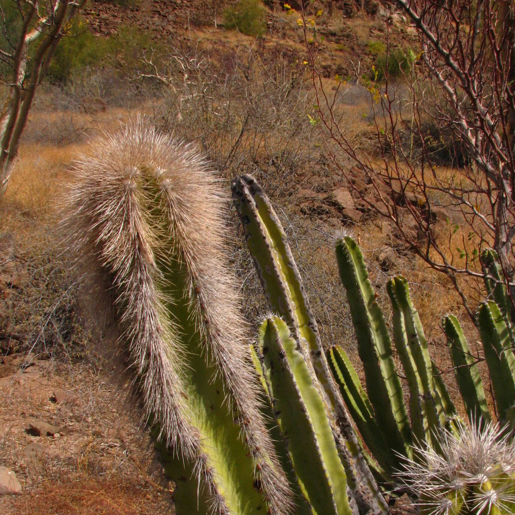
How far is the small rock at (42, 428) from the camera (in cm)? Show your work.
Opposite edges: (28, 426), (58, 431)
Real size ≈ 22.8 cm
Apparent size = √((58 − 28)² + (431 − 426)²) = 30 px
Focal length ≈ 530 px
Depth = focal length × real size / apparent size = 530 × 22.8 / 30 = 402.8 cm
